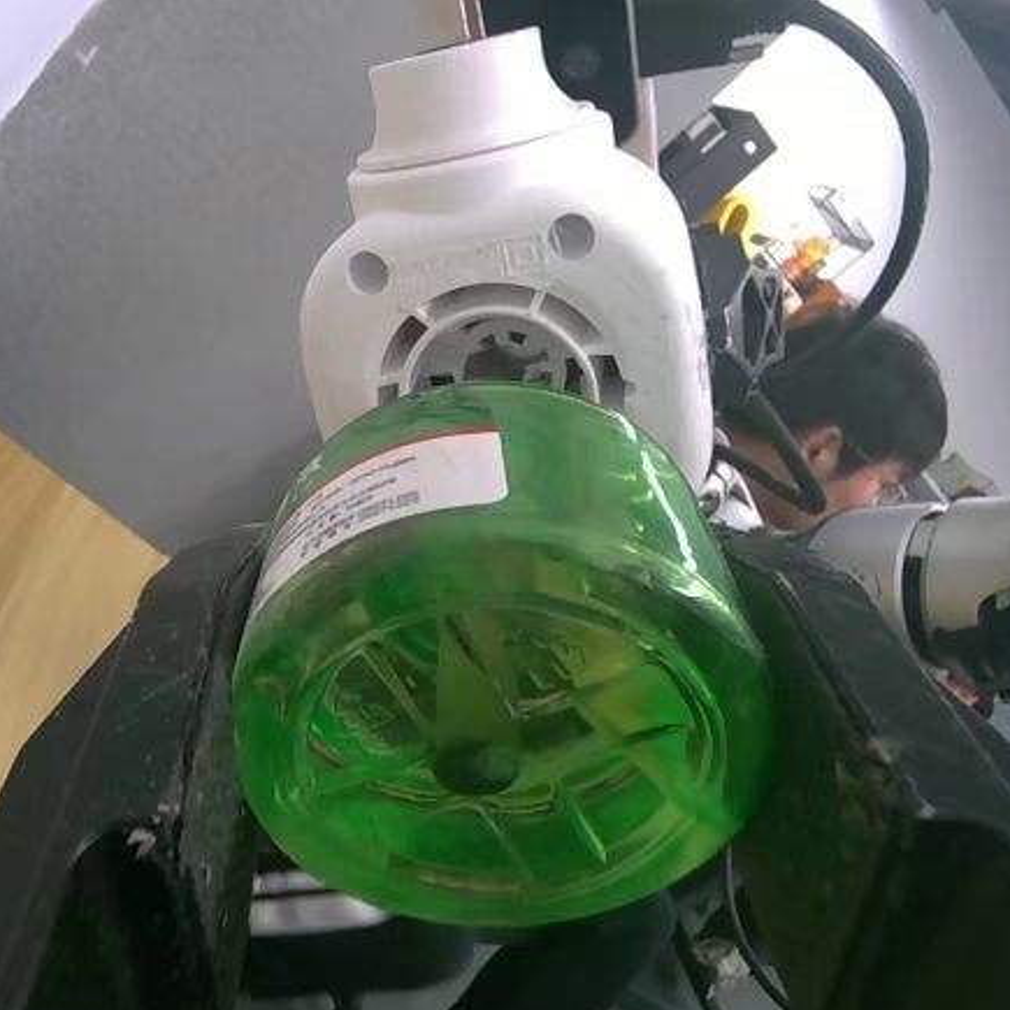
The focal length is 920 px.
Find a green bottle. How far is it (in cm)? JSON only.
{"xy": [505, 690], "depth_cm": 7.0}
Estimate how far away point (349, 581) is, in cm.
6.6
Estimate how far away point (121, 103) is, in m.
0.67
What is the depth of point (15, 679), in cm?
42.0
